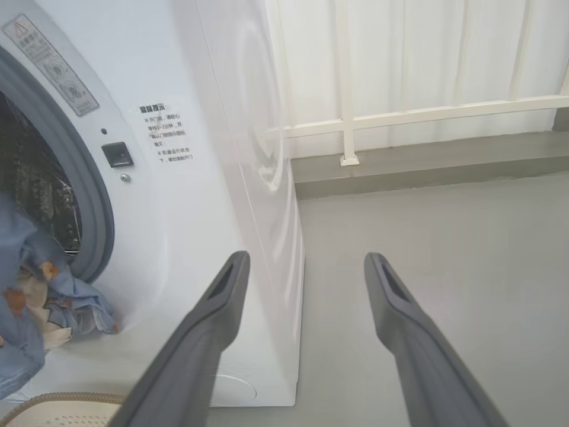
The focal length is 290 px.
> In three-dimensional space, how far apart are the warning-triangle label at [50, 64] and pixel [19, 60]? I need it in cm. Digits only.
2.6
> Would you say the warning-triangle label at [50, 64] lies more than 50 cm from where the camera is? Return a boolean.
false
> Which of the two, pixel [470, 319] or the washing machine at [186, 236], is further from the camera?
pixel [470, 319]
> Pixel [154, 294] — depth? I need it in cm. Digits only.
35.0
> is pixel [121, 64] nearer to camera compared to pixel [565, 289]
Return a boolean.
true
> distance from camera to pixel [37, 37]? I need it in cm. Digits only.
23.5
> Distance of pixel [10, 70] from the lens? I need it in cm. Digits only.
24.9
